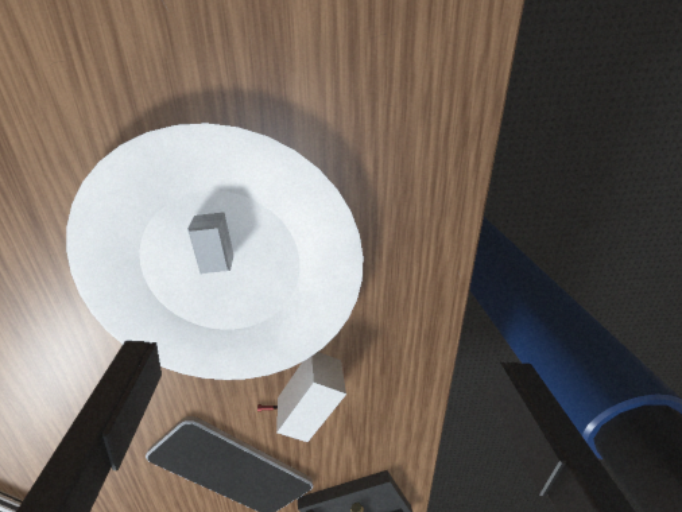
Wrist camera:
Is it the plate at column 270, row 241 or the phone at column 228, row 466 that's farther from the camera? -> the phone
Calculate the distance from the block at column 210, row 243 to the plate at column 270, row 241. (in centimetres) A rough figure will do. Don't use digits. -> four centimetres
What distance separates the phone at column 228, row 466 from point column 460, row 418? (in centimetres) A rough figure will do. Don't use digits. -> one hundred twenty-two centimetres
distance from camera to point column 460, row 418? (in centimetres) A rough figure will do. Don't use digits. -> one hundred forty-one centimetres
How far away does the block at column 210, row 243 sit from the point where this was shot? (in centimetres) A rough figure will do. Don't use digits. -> twenty-three centimetres
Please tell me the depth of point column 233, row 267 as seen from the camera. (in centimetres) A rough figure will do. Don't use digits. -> twenty-seven centimetres
